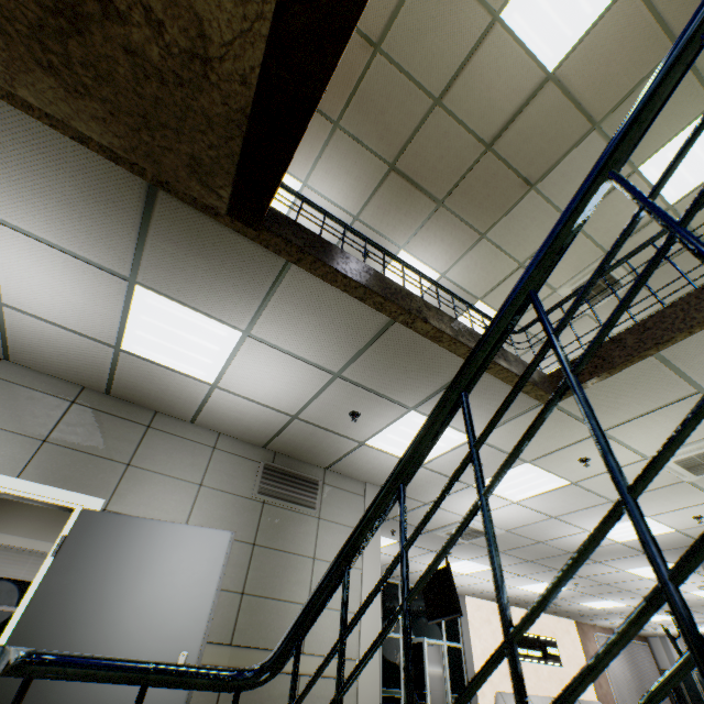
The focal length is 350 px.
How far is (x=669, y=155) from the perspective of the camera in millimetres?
5078

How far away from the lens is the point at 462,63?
4488 mm

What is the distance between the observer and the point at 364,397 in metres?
3.91

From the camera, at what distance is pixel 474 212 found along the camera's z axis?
5859 millimetres

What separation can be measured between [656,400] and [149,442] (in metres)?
5.59

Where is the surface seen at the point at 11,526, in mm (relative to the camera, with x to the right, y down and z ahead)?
(-6442, 3299, 6660)

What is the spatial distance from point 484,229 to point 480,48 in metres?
2.46

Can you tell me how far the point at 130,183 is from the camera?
234 centimetres

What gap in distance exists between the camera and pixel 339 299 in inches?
116

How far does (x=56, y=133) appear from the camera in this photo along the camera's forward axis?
2.14m

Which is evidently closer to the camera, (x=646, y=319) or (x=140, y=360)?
(x=646, y=319)

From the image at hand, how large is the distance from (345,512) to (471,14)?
653 cm

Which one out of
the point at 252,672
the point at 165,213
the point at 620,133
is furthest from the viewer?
the point at 165,213

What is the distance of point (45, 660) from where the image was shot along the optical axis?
1.02 m

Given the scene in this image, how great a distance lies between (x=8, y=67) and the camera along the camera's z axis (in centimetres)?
175

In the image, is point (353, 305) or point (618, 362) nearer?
point (353, 305)

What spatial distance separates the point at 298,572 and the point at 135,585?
1.80 metres

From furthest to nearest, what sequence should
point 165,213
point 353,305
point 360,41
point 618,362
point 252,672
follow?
point 360,41
point 618,362
point 353,305
point 165,213
point 252,672

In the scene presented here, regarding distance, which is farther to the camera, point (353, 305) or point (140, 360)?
point (140, 360)

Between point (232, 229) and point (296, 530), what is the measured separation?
3796mm

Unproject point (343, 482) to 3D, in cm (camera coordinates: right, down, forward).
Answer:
(-13, 198, 534)

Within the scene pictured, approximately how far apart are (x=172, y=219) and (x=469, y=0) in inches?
172

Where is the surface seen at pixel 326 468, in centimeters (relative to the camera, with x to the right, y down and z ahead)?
(-39, 174, 528)
